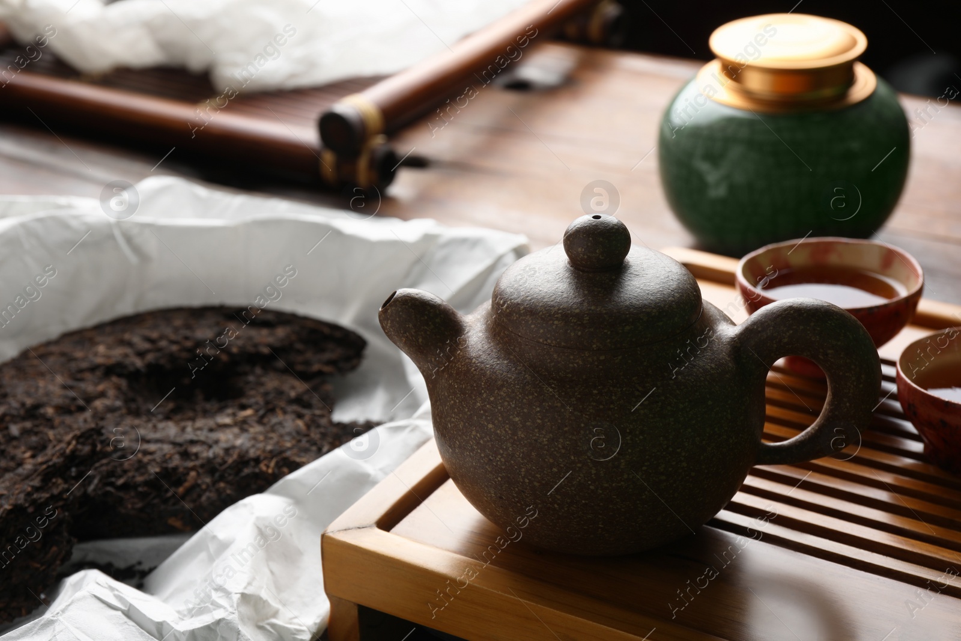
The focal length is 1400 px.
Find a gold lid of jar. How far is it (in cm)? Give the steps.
Pixel: (786, 63)
Endpoints: (707, 63), (873, 73)
Span in pixels = √((873 - 707)² + (73 - 63)²) = 166 px
Real span ≈ 7.1 cm
Distance from the camera = focal length × real span / span in pixels = 1400 × 7.1 / 166 = 59.9 cm
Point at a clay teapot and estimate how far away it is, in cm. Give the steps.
Pixel: (618, 391)
Endpoints: (430, 391), (876, 395)
Span in pixels = √((876 - 430)² + (395 - 391)²) = 446 px
Real span ≈ 12.8 cm
Distance from the camera = focal length × real span / span in pixels = 1400 × 12.8 / 446 = 40.2 cm
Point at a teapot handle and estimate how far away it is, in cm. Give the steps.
Pixel: (830, 355)
Endpoints: (788, 300), (842, 448)
Span in pixels = √((842 - 788)² + (448 - 300)²) = 158 px
Real span ≈ 4.6 cm
Distance from the camera = focal length × real span / span in pixels = 1400 × 4.6 / 158 = 40.8 cm
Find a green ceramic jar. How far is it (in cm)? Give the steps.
Pixel: (782, 139)
Endpoints: (663, 184), (896, 97)
Span in pixels = √((896 - 663)² + (184 - 97)²) = 249 px
Real span ≈ 11.0 cm
Distance from the camera = focal length × real span / span in pixels = 1400 × 11.0 / 249 = 61.8 cm
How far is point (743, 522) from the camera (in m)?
0.436
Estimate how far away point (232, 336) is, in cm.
59.4
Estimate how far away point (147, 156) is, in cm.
83.4
